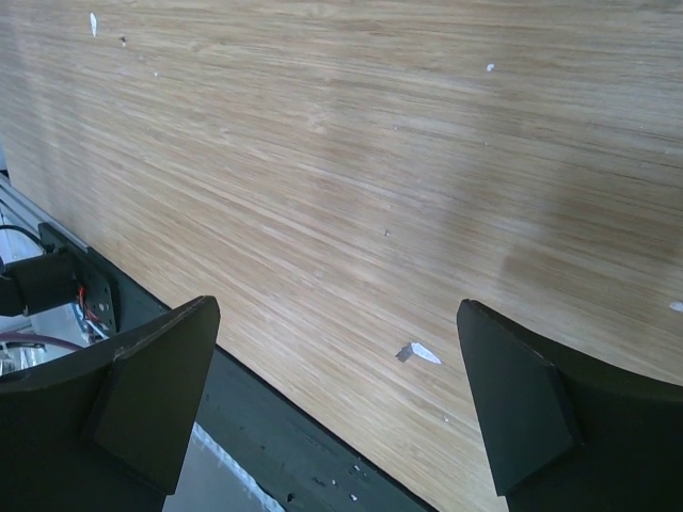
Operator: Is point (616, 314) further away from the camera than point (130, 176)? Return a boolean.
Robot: False
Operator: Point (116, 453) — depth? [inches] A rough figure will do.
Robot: It's about 3 in away.
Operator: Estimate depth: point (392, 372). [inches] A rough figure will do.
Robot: Approximately 9 in.
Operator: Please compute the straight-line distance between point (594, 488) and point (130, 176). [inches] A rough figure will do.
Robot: ~15 in
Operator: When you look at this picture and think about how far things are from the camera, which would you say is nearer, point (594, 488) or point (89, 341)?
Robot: Point (594, 488) is the nearer one.
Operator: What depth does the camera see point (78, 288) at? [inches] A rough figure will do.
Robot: 19 in from the camera.
